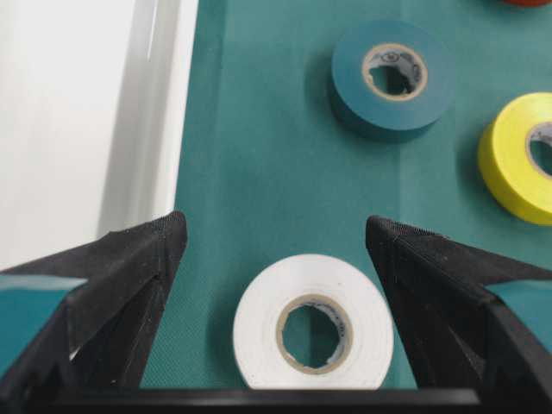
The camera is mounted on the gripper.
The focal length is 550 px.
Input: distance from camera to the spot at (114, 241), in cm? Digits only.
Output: 13.1
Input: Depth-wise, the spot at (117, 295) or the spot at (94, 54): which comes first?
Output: spot at (117, 295)
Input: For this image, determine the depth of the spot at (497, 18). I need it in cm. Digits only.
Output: 35.1
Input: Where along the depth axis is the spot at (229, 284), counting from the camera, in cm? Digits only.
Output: 27.6
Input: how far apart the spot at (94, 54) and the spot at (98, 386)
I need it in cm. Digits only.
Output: 22.8
